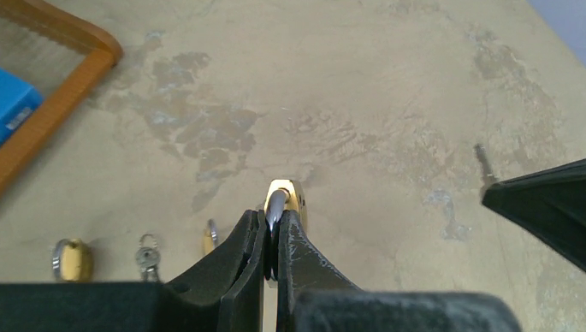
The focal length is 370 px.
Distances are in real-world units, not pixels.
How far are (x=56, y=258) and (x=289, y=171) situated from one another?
19.7 centimetres

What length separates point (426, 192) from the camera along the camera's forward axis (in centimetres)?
37.6

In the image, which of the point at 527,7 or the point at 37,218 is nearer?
the point at 37,218

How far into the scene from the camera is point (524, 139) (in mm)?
436

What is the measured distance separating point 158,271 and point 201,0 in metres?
0.301

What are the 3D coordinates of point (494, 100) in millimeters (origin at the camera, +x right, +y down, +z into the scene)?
(251, -81, 451)

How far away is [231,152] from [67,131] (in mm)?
145

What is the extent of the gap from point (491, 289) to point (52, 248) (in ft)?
1.254

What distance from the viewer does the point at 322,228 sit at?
0.337m

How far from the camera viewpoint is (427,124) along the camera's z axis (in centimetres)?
41.2

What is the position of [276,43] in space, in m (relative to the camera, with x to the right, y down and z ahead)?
(-0.019, -0.140, 0.414)

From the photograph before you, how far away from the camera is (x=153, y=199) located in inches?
12.39

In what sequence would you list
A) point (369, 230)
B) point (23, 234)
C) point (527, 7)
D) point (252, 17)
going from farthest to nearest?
point (527, 7) → point (252, 17) → point (369, 230) → point (23, 234)

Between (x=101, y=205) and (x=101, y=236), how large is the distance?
1.02 inches

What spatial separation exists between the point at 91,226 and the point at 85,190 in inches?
1.25

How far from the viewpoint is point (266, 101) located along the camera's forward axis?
37.9cm

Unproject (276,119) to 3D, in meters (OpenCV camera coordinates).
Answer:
(-0.017, -0.048, 0.373)

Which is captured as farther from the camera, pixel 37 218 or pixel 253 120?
pixel 253 120

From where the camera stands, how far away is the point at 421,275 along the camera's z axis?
0.339 m

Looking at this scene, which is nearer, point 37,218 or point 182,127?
point 37,218

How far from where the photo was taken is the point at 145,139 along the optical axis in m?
0.335

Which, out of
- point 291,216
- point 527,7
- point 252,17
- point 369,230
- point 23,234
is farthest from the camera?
point 527,7

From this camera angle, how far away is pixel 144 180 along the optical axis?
0.319 meters
